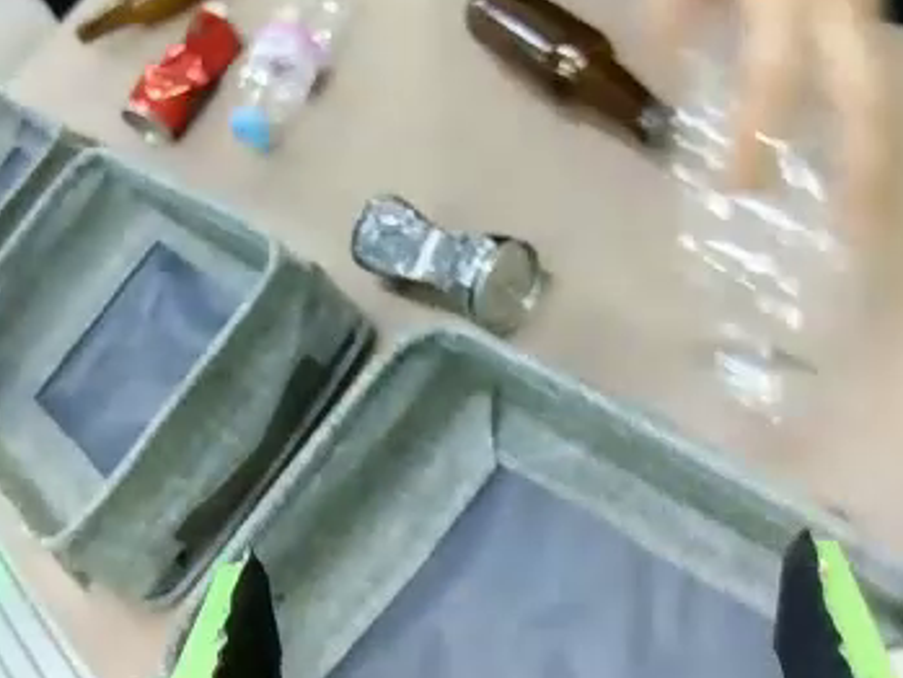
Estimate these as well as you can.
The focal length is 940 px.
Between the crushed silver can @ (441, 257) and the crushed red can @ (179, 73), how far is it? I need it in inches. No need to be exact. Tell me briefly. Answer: It's about 14 inches.
